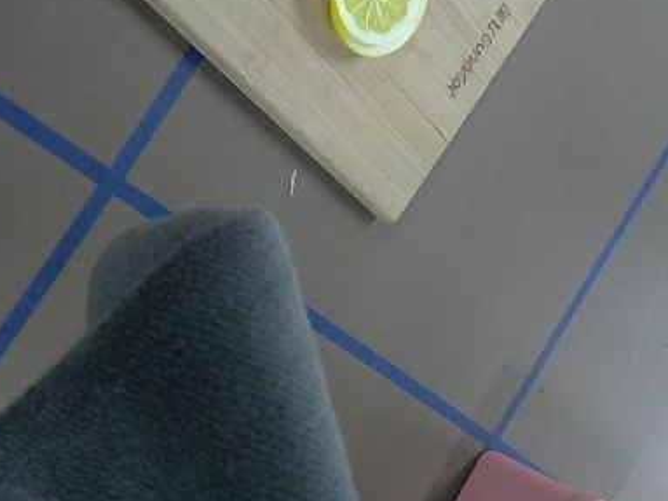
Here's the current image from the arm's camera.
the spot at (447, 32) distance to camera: 20 in
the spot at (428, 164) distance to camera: 20 in
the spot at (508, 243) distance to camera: 24 in
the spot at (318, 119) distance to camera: 18 in
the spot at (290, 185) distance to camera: 19 in
